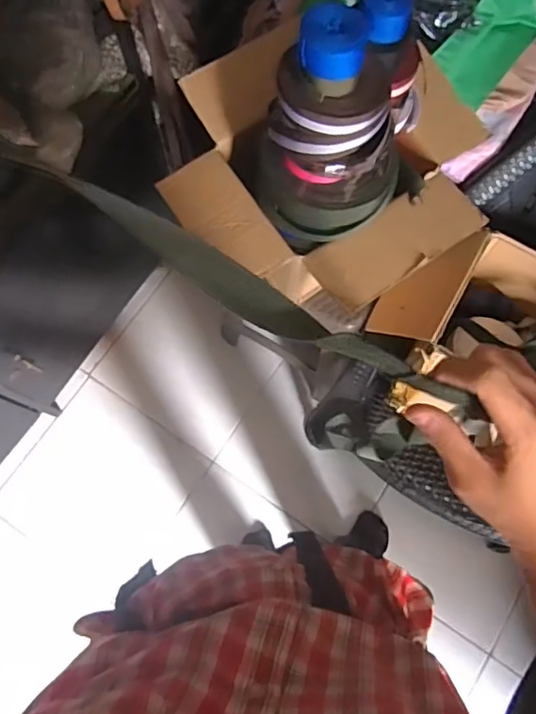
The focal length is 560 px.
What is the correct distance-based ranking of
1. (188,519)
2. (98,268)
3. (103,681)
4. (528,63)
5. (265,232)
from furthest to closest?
(188,519) → (98,268) → (528,63) → (265,232) → (103,681)

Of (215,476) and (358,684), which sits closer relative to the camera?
(358,684)

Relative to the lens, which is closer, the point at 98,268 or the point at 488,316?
the point at 488,316

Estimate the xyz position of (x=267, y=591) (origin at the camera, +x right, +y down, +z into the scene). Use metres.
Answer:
(-0.001, 0.198, 0.476)

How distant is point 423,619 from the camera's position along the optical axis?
47.8cm

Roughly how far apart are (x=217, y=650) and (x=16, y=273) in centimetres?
77.7

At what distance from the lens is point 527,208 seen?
1052 millimetres

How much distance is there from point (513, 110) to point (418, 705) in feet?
3.153

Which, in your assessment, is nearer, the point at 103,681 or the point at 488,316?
the point at 103,681

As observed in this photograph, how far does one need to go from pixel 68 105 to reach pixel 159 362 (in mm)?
744

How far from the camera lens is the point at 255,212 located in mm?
815

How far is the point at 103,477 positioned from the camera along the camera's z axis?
1424 mm

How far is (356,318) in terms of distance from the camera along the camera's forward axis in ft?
3.343

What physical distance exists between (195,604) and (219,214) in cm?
54.4

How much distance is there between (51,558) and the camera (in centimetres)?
139.1

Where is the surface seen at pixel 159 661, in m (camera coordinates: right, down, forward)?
(-0.063, 0.179, 0.330)

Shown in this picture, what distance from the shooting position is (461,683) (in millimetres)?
1271

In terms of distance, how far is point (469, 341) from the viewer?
3.310 feet

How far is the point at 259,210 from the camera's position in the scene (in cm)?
81.7

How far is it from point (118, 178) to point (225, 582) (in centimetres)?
75.9

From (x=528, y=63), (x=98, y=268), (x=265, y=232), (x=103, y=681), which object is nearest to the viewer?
(x=103, y=681)

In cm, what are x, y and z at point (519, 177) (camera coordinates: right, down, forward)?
(45.8, -32.7, 100.4)

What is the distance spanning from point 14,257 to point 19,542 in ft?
2.637
